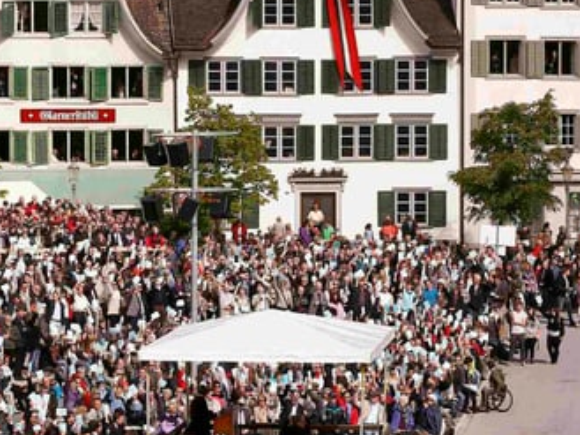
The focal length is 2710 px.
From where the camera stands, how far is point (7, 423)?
4308 cm

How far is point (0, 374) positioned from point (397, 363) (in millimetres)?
7153

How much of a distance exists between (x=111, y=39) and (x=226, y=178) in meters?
9.45

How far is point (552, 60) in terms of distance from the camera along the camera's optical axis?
259ft

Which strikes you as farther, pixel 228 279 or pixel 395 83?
pixel 395 83

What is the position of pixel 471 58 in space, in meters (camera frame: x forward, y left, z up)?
(78.37, -5.25, 4.59)

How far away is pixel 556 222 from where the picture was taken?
7942 cm

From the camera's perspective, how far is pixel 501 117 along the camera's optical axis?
74720 mm

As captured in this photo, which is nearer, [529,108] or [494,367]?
[494,367]

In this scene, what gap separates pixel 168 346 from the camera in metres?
40.1

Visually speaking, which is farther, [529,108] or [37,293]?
[529,108]

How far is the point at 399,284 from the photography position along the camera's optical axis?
57.3 metres

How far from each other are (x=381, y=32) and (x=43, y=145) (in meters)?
10.2

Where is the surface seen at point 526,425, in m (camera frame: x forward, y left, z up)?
(48.38, -4.20, -3.70)

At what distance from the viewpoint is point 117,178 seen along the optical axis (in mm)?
76817

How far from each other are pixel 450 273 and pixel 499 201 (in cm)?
1395

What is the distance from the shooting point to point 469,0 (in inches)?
3099

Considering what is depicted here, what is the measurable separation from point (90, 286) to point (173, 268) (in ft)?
9.58

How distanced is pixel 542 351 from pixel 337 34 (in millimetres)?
21803

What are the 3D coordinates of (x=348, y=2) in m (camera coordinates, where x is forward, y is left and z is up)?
(77.48, -1.66, 6.15)

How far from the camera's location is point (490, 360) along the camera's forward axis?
2055 inches
